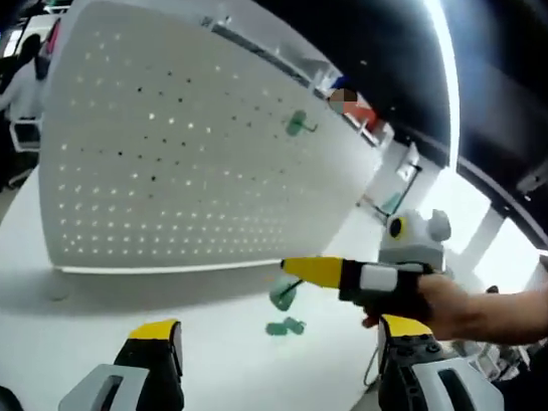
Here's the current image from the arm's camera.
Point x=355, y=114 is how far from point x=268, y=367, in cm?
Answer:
445.0
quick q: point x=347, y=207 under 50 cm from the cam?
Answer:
nope
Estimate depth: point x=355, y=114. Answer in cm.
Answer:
382.2
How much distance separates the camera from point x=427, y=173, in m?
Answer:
4.349
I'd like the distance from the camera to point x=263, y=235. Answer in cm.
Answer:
44.7
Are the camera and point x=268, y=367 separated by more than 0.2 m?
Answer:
yep
